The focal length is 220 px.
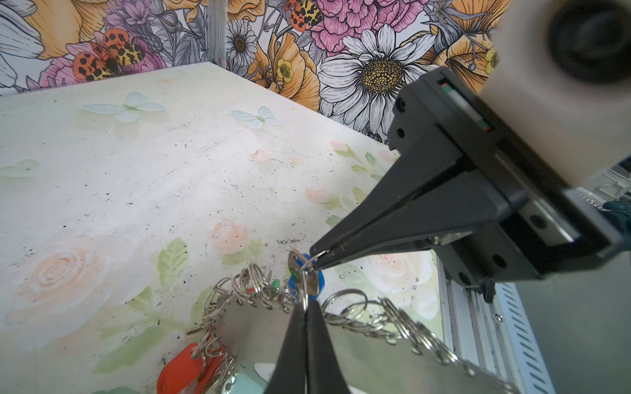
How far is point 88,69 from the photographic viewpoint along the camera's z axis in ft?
1.507

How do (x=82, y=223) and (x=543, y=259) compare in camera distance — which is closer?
(x=543, y=259)

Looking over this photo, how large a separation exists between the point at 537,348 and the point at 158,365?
43.6cm

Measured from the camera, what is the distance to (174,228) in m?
0.267

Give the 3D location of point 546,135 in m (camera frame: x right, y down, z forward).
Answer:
(0.088, -0.019, 0.081)

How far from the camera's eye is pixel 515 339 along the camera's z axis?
285 mm

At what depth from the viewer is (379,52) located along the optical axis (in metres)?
0.572

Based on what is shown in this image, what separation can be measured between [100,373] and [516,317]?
0.474 meters

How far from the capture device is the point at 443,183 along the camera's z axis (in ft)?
0.331

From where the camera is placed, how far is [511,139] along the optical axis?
95 millimetres

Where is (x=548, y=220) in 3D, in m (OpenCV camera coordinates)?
(0.096, 0.012, 0.088)

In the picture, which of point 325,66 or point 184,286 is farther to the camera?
point 325,66

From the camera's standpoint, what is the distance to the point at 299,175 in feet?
1.326

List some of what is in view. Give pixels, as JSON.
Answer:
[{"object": "grey metal loop-rimmed keyring", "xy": [252, 327]}]

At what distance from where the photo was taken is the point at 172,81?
529 millimetres

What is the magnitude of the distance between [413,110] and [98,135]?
44.1 cm

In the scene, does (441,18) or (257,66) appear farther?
(257,66)

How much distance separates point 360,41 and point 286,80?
245mm
